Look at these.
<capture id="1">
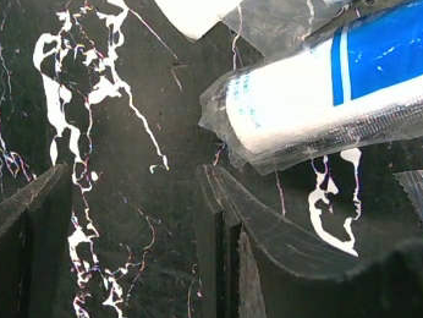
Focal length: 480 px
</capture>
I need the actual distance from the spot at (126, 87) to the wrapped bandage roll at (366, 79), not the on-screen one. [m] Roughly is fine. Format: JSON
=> {"result_m": 0.11}
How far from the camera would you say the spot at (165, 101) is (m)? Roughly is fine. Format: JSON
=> {"result_m": 0.21}
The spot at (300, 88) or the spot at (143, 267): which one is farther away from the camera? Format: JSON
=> {"result": "spot at (143, 267)"}
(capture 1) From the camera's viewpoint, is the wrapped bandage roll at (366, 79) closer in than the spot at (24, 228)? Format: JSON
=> {"result": false}
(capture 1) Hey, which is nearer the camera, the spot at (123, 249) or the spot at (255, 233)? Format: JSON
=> {"result": "spot at (255, 233)"}
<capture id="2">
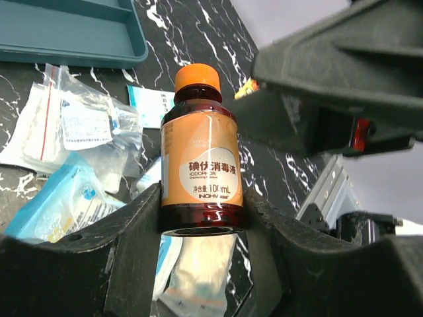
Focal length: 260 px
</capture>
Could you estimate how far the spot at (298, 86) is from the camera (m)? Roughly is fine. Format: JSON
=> {"result_m": 0.10}
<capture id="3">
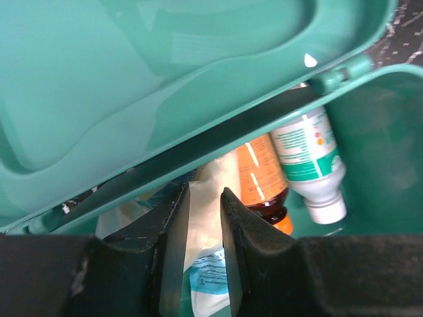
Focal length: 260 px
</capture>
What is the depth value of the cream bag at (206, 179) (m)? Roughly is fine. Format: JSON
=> {"result_m": 0.16}
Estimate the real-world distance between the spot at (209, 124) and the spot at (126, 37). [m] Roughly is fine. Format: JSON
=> {"result_m": 0.07}
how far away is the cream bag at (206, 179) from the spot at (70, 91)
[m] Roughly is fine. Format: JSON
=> {"result_m": 0.09}
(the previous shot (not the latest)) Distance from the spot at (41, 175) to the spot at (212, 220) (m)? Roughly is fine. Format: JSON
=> {"result_m": 0.21}
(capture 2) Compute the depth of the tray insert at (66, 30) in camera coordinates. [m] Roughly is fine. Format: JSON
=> {"result_m": 0.30}
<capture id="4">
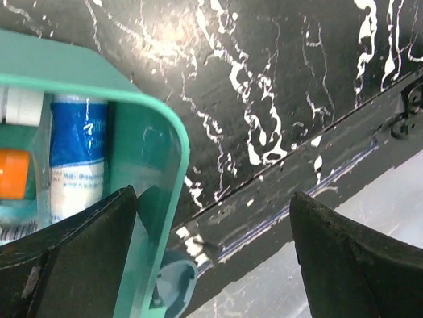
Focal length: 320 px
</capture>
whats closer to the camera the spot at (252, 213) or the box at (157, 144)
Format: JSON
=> {"result": "box at (157, 144)"}
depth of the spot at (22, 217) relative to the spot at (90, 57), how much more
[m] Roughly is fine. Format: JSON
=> {"result_m": 0.04}
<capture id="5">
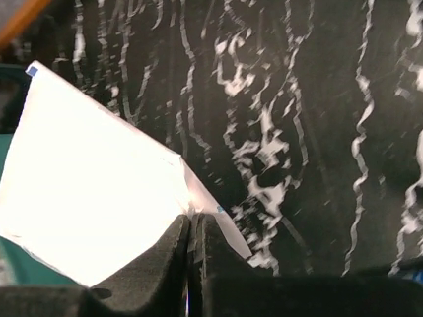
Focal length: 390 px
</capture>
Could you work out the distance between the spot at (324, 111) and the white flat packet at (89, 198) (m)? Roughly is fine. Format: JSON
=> {"result_m": 0.15}
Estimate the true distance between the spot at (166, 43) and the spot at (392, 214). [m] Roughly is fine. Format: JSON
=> {"result_m": 0.21}
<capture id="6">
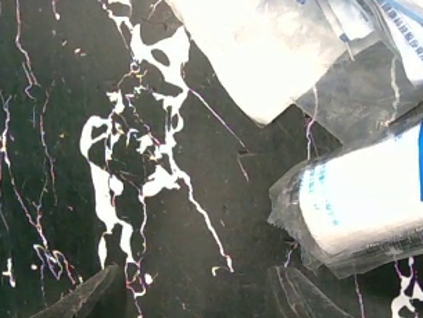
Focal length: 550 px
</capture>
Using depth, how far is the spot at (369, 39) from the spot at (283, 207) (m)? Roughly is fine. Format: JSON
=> {"result_m": 0.06}
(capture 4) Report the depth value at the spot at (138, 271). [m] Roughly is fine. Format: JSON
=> {"result_m": 0.13}
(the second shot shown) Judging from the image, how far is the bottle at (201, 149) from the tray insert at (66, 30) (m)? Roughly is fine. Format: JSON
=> {"result_m": 0.28}
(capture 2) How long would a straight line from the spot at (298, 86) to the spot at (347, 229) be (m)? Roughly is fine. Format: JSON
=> {"result_m": 0.35}
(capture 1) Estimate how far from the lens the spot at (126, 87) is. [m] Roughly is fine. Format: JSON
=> {"result_m": 0.21}
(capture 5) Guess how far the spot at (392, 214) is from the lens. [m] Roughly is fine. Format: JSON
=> {"result_m": 0.22}
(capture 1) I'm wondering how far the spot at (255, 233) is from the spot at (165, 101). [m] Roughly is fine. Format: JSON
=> {"result_m": 0.13}
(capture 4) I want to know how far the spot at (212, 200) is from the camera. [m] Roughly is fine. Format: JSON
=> {"result_m": 0.30}
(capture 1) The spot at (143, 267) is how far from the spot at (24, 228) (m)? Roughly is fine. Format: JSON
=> {"result_m": 0.15}
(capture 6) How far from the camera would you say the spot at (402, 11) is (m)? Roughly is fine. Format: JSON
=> {"result_m": 0.15}
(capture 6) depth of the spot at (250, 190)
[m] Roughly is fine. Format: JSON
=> {"result_m": 0.21}
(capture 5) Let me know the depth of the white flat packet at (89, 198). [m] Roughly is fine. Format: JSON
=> {"result_m": 0.15}
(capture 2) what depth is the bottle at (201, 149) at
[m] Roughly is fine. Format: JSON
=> {"result_m": 0.12}
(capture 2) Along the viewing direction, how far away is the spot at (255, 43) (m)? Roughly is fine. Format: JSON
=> {"result_m": 0.58}
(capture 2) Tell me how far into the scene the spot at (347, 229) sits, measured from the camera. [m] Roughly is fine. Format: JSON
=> {"result_m": 0.37}
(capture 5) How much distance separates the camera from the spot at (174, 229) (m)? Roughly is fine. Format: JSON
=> {"result_m": 0.12}
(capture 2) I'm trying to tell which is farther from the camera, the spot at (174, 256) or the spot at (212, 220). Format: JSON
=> {"result": "spot at (174, 256)"}
